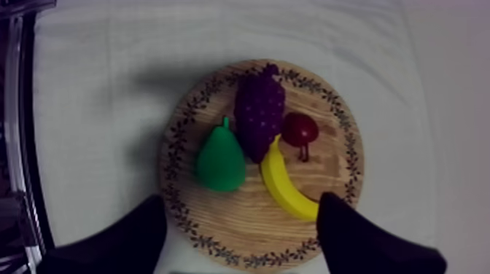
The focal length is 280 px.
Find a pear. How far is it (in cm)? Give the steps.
Position in the image: (220, 159)
Opposite edges: (208, 137), (231, 190)
Size in the image = sqrt((231 - 208)^2 + (190 - 137)^2) = 58 px
Physical size: about 7.0 cm
Depth = focal length * physical size / size in the image = 280 * 7.0 / 58 = 33.8 cm
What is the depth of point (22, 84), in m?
0.303
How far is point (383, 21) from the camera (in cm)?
46.7
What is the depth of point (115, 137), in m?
0.341
